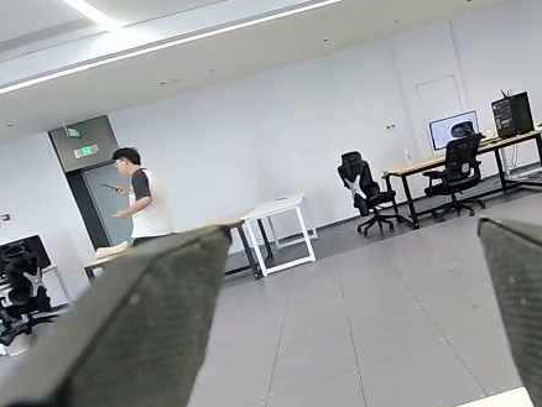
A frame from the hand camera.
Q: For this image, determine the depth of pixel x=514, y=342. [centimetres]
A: 7.5 centimetres
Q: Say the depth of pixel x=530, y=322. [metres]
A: 0.067 metres
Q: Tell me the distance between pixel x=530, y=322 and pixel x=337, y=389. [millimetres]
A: 1709 millimetres
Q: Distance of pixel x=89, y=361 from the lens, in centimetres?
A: 5.8 centimetres
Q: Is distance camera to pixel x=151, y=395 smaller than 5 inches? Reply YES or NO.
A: YES
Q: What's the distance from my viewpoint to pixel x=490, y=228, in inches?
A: 3.2 inches
